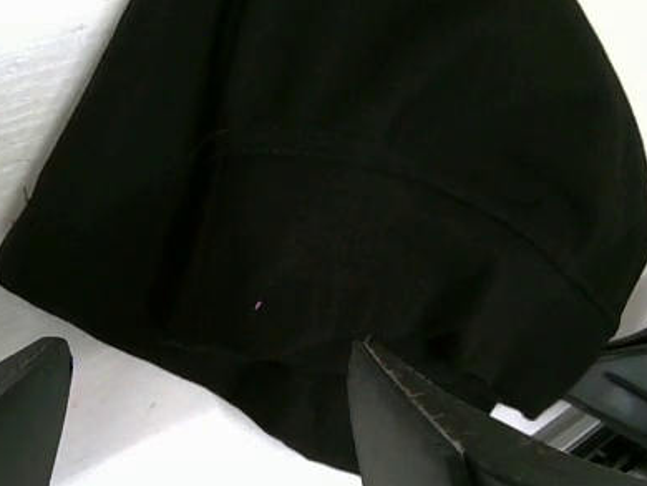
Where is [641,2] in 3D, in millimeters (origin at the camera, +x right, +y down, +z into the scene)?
(139, -106, 317)

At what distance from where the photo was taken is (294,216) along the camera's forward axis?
20.0cm

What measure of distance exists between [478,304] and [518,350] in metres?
0.06

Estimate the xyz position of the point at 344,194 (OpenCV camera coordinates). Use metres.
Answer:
(0.006, -0.015, 0.216)

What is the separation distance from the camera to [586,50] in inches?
10.47

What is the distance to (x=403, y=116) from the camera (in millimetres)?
225

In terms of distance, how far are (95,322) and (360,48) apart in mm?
115

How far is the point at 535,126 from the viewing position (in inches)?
10.47

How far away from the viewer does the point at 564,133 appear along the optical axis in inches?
10.83

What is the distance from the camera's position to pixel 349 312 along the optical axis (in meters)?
0.24

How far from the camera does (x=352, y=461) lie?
0.960 feet

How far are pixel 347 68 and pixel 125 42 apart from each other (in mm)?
69

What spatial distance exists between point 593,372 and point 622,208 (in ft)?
0.34

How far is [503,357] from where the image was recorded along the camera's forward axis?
1.058ft

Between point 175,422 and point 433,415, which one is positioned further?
point 175,422

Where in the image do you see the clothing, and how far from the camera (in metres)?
[375,126], 0.218 metres

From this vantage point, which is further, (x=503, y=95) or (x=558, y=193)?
(x=558, y=193)

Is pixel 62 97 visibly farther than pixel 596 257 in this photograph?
No
